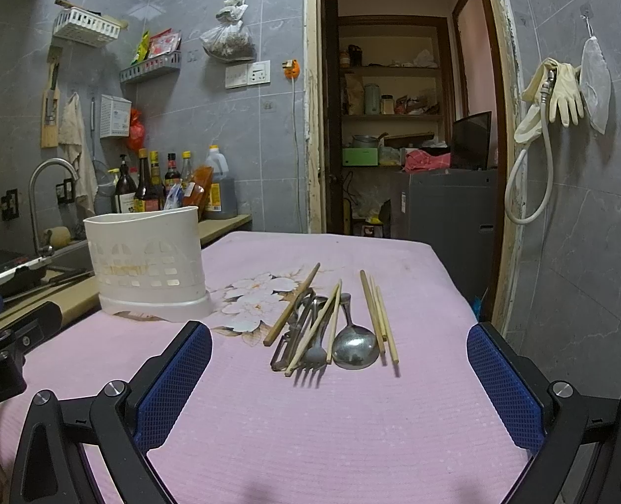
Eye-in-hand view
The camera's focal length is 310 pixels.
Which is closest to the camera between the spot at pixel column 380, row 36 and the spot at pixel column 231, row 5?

the spot at pixel column 231, row 5

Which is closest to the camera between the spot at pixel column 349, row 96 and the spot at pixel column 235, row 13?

the spot at pixel column 235, row 13

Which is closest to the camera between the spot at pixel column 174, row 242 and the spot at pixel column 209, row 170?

the spot at pixel column 174, row 242

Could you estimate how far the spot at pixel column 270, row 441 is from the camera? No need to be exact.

approx. 0.17 m

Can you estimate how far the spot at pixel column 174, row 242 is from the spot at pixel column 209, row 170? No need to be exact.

approx. 0.70 m

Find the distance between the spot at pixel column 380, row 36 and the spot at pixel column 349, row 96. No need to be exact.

approx. 0.60 m

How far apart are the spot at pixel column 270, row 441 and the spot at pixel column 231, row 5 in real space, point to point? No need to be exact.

approx. 1.21 m

